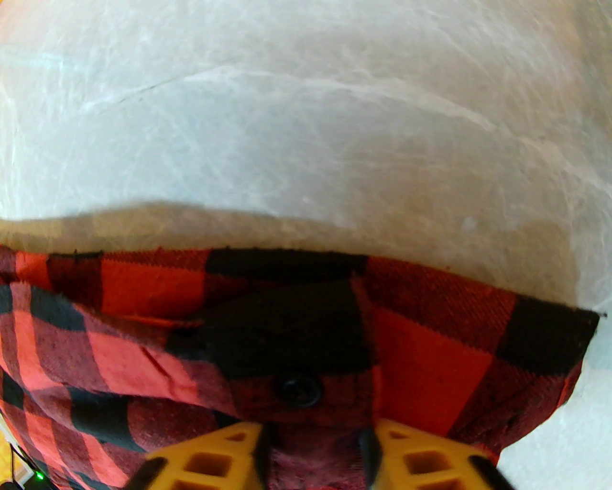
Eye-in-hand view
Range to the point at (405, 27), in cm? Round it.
6 cm
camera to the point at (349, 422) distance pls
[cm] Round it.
7 cm
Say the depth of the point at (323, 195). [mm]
78 mm
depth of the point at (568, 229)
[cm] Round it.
6 cm
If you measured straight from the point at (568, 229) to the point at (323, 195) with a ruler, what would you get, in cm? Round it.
7 cm
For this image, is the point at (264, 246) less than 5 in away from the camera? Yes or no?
Yes
